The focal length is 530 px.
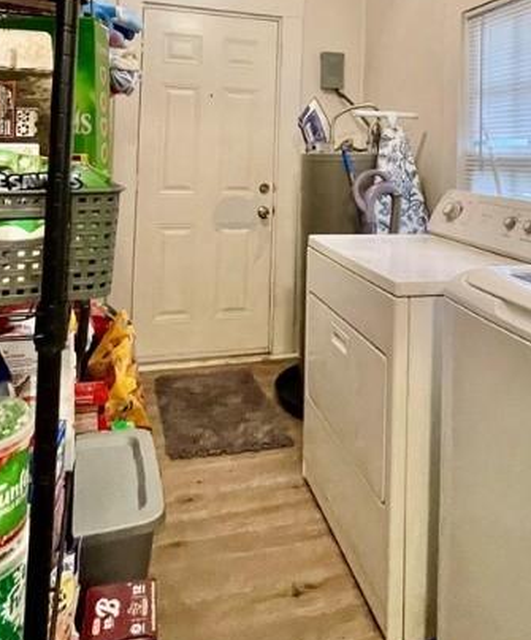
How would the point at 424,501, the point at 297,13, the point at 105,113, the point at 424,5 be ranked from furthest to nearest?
the point at 297,13, the point at 424,5, the point at 424,501, the point at 105,113

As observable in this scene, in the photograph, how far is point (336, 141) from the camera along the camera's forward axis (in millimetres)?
3187

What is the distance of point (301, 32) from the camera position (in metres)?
2.98

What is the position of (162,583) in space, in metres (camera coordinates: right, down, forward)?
(-0.30, 0.75, 1.80)

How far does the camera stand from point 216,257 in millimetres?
3249

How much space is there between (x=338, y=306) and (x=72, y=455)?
2.90ft

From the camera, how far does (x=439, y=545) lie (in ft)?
4.46

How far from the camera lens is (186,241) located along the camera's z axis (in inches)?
125

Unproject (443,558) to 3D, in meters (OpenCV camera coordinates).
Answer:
(0.40, 0.51, 1.33)

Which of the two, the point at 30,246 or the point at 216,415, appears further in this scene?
the point at 216,415

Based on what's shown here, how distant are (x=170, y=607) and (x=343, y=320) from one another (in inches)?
37.0

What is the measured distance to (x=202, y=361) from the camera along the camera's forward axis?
11.0 ft

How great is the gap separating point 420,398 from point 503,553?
415 millimetres

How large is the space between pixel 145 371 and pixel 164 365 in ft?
0.40

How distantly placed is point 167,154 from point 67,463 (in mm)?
2290

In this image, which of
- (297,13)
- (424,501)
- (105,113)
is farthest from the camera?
(297,13)

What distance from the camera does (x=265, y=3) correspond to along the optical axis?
9.41ft

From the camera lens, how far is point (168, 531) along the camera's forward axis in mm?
2024

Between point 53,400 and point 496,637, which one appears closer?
point 53,400

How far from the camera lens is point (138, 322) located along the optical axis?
3.20 metres

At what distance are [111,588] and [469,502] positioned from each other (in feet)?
2.46

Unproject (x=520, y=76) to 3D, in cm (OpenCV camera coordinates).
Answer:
(102, -97, 194)

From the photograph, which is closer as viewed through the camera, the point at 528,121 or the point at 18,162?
the point at 18,162
